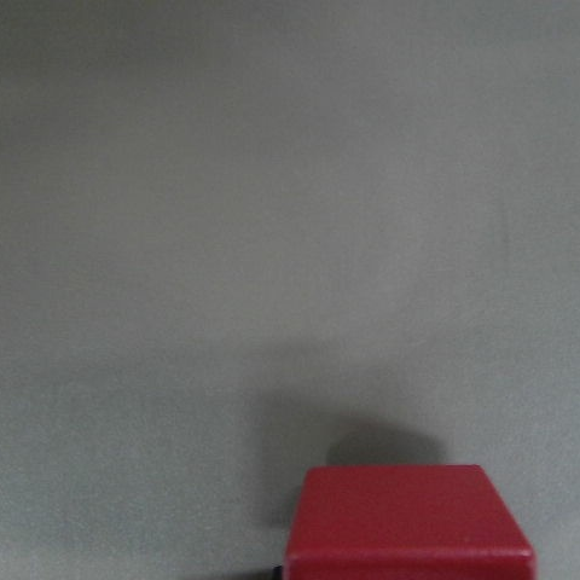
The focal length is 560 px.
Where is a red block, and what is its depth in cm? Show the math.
Position in the image: (371, 522)
Opposite edges: (295, 522), (515, 522)
Size in the image = 515 − 295 = 220 px
True size ≈ 4.6 cm
Depth = focal length × true size ÷ size in the image = 560 × 4.6 ÷ 220 = 11.7 cm
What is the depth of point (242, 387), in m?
0.166
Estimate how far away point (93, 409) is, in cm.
16.3
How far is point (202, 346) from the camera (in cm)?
16.5
